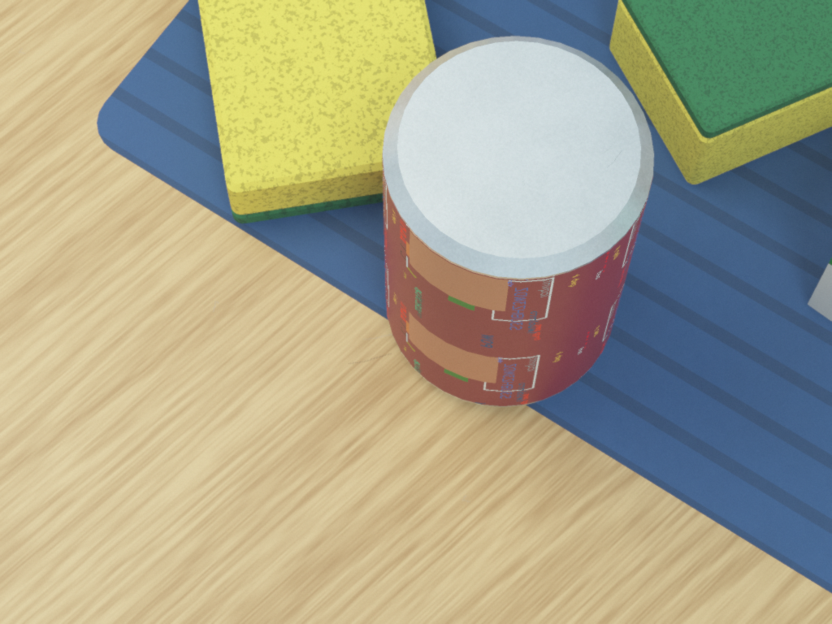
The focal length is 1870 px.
Which has the larger depth value, the surface at (613,331) or the can located at (510,216)?
The surface at (613,331).
Which has the larger depth value, the surface at (276,213) or the surface at (578,304)?
The surface at (276,213).
Which has the larger depth value, the surface at (551,318) or the surface at (737,329)?
The surface at (737,329).
If I'm looking through this camera, how far away is the surface at (476,611)?
56.8 cm.
Please tell me the depth of the surface at (344,190) as seen from the camera.
60.7 cm.
